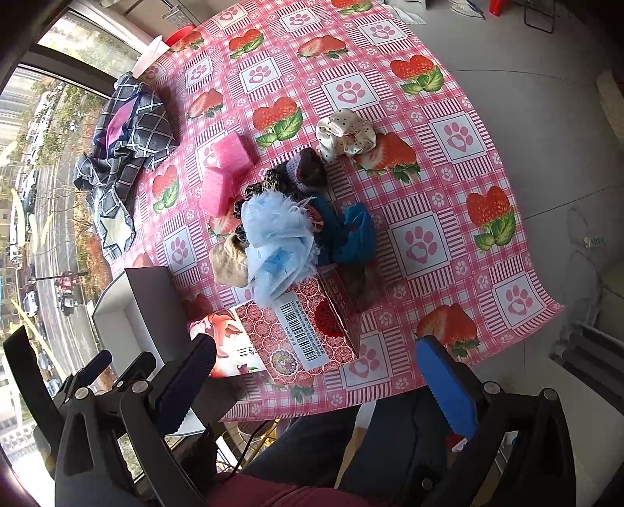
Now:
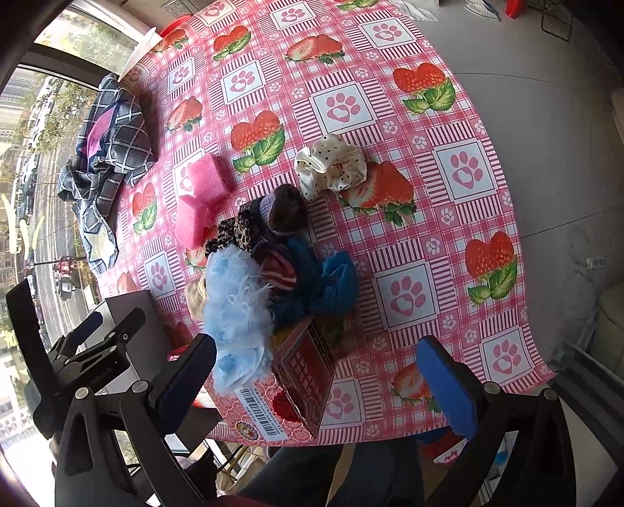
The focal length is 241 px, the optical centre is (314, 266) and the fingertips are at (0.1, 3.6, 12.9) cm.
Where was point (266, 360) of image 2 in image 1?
[315, 253]
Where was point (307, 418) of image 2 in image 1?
[348, 334]
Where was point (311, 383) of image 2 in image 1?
[346, 308]
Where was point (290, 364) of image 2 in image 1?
[328, 282]
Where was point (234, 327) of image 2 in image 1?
[285, 220]
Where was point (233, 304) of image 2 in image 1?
[280, 213]
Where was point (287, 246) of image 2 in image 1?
[312, 198]
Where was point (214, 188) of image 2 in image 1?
[240, 160]
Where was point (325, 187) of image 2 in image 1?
[342, 152]
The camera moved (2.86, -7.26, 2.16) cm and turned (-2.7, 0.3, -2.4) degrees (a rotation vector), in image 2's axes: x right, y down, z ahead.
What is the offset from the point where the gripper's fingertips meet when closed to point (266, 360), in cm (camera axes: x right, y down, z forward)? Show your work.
In image 1: (315, 253)
Lens distortion: small
With the camera's turn undone = (315, 253) rotated by (2.7, -0.3, 2.4) degrees = (315, 242)
Disparity in y = 242 − 360 = -118 px
Pixels from centre = 242 − 266 = -24 px
Depth = (focal length × move down − pixels from centre × move ahead) ÷ disparity = (241 × (-7.26) − (-24) × 2.16) ÷ (-118) = (-1749.66 − (-51.84)) ÷ (-118) = -1697.82 ÷ (-118) = 14.4 cm
Right of the camera ≈ -3.1 cm
Down from the camera ≈ 6.0 cm
From the fingertips = (right, down, depth) − fingertips = (-3.1, 6.0, 14.4) − (0.1, 3.6, 12.9) = (-3.2, 2.4, 1.5) cm
Between the fingers? no
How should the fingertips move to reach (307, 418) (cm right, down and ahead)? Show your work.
In image 1: (348, 334)
Lens distortion: too large to triangulate
Depth ≈ 15.7 cm
Right of the camera ≈ -0.6 cm
Down from the camera ≈ 11.6 cm
From the fingertips = (right, down, depth) − fingertips = (-0.6, 11.6, 15.7) − (0.1, 3.6, 12.9) = (-0.7, 8.0, 2.8) cm
Between the fingers? no
